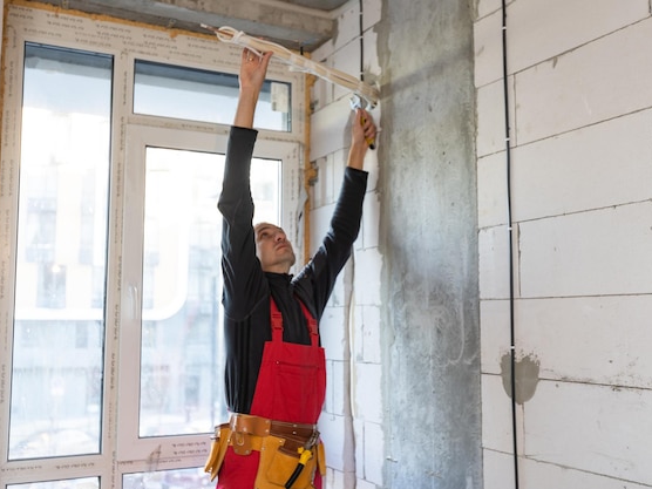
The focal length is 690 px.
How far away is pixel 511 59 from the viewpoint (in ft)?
7.17

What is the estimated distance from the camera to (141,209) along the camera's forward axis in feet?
10.1

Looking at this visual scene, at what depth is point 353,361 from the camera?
3.02m

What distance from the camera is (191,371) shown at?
314cm

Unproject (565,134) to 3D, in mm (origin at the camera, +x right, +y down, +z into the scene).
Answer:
(685, -315, 1973)

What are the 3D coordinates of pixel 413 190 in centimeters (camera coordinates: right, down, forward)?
(34, -21, 266)

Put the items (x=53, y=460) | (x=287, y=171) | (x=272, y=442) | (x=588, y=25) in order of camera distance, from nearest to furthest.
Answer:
(x=588, y=25) → (x=272, y=442) → (x=53, y=460) → (x=287, y=171)

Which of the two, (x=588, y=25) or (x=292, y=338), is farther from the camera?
(x=292, y=338)

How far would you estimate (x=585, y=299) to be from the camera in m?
1.89

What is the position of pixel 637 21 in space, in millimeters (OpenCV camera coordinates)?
(801, -573, 1777)

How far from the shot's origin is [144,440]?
298 centimetres

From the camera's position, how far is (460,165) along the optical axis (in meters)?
2.41

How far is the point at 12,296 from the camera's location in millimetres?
2796

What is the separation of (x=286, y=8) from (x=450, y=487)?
2210 millimetres

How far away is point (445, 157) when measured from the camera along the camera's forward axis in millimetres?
2496

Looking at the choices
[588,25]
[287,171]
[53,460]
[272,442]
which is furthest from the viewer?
[287,171]

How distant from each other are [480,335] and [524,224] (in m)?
0.41

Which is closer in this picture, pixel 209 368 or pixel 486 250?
pixel 486 250

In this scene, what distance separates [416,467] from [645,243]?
1.24m

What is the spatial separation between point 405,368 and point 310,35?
168cm

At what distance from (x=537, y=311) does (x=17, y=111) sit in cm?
222

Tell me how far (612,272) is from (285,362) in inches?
43.8
